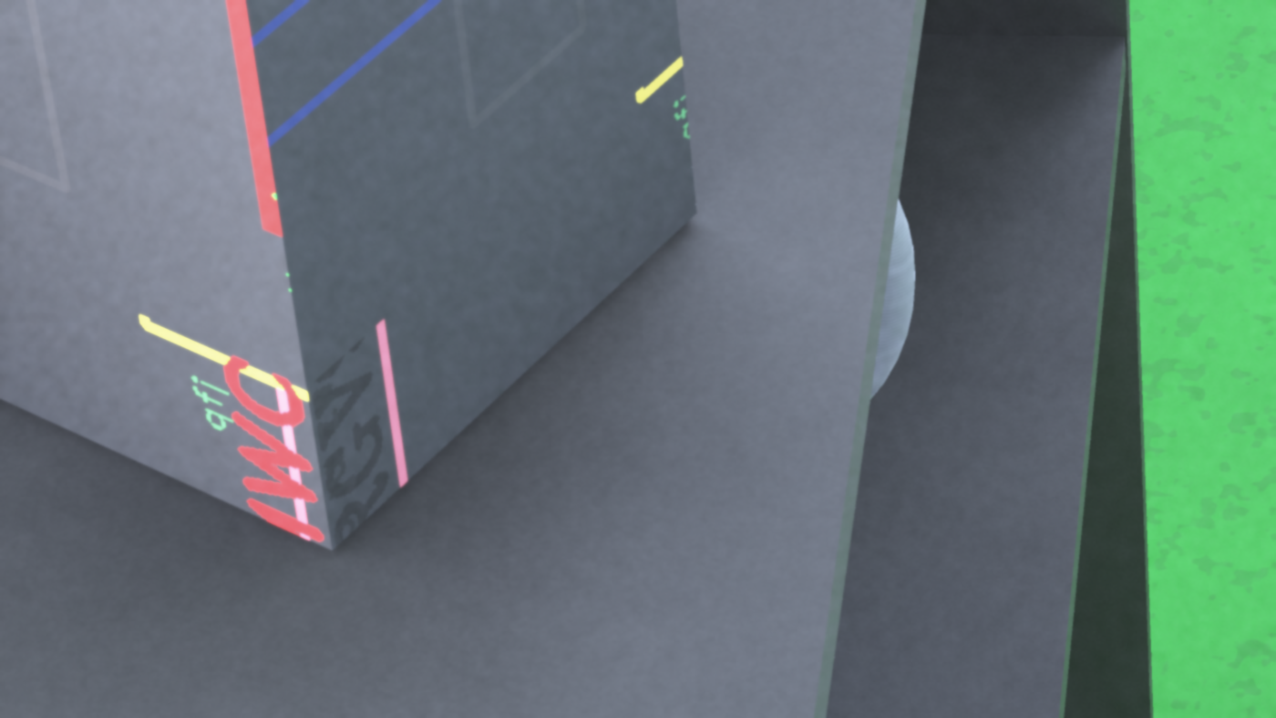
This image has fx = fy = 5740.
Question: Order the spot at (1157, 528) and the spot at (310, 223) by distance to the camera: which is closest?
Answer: spot at (310, 223)

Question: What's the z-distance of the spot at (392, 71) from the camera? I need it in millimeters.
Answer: 560

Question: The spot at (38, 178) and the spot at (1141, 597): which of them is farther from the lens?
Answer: spot at (1141, 597)

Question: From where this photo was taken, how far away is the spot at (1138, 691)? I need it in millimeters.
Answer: 1115

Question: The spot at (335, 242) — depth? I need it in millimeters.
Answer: 562

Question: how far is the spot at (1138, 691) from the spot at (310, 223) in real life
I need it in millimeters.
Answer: 578

